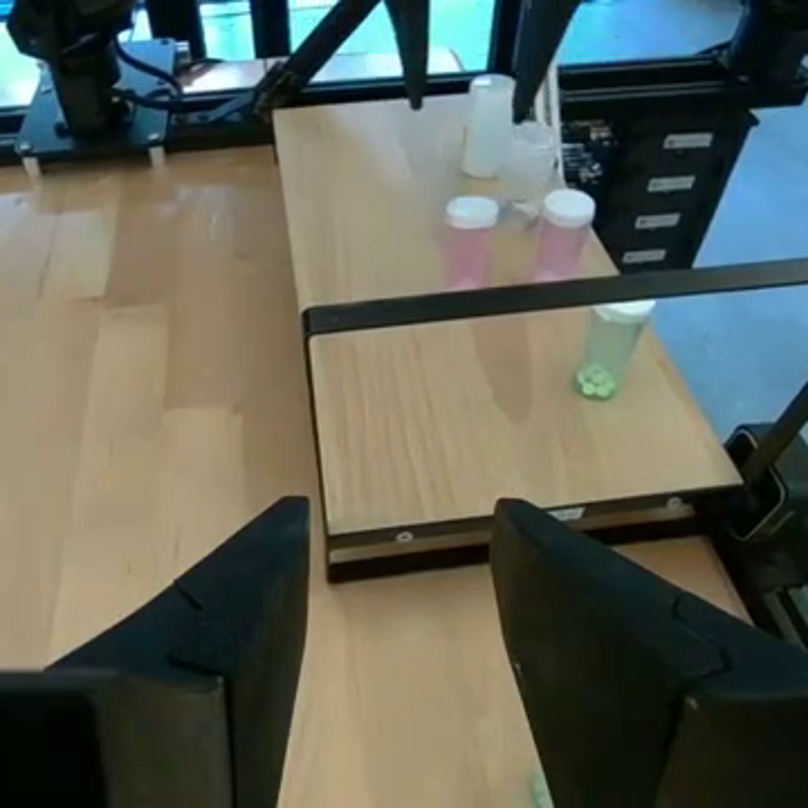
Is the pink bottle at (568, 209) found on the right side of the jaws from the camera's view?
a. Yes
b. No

a

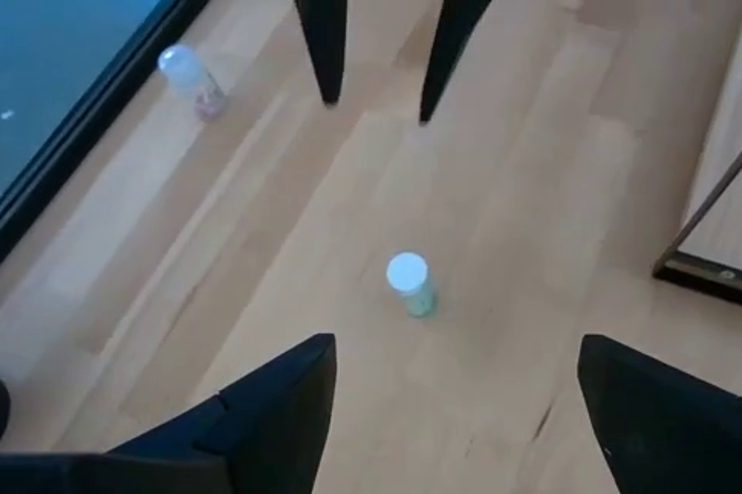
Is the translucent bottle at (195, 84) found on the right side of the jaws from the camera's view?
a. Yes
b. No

b

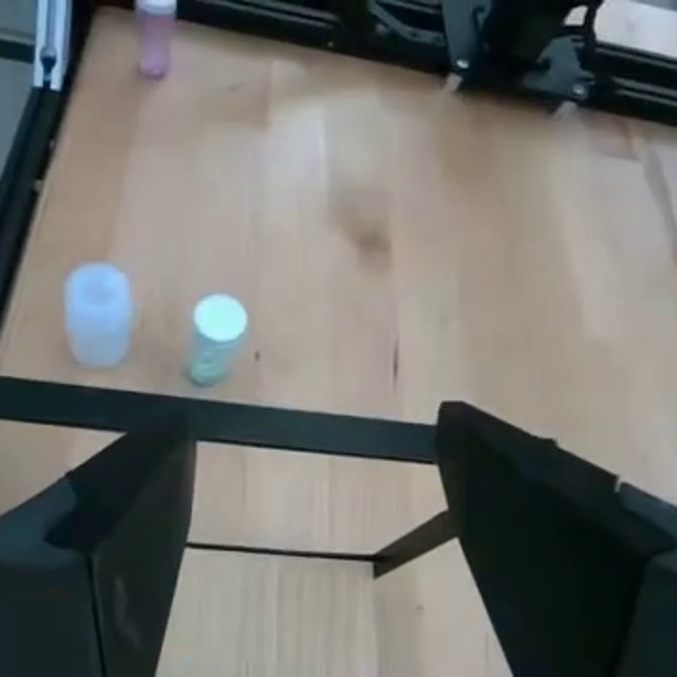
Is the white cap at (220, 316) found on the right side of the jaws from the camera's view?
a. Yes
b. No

b

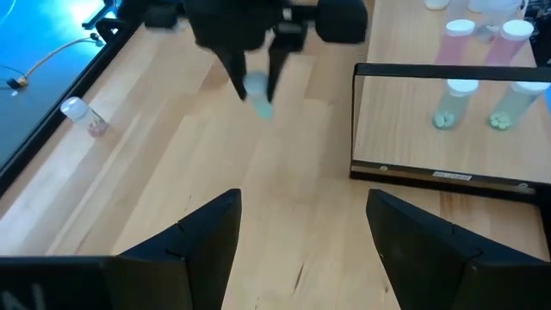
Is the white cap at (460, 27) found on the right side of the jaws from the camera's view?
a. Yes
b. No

a

